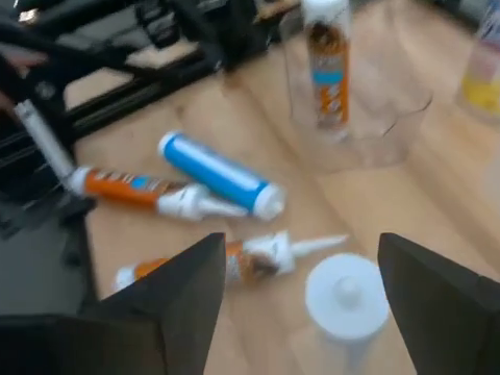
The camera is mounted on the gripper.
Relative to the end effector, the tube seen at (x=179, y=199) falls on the left.
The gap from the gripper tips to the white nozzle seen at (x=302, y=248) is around 12.0 in.
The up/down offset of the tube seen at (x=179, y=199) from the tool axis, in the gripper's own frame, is 4.6 in down.
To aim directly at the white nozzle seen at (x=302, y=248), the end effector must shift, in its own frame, down.
